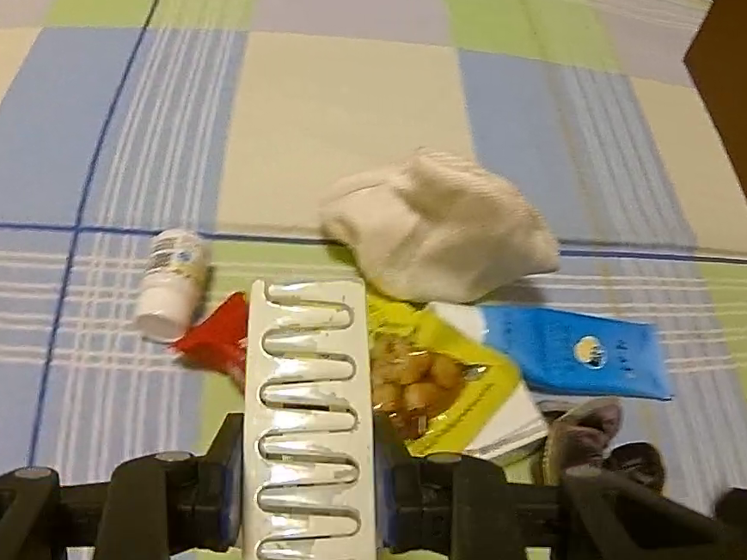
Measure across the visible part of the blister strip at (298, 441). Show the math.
Real size ≈ 2.7 cm
Opposite edges: (242, 441), (372, 441)
Apparent size = 372 - 242 = 130 px
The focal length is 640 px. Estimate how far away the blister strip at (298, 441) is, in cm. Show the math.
Distance = focal length * real size / apparent size = 640 * 2.7 / 130 = 13.3 cm
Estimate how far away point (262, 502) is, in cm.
12.4
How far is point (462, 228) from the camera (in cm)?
27.9
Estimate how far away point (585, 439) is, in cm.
23.7
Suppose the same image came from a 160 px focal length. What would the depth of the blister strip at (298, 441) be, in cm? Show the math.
Distance = focal length * real size / apparent size = 160 * 2.7 / 130 = 3.3 cm
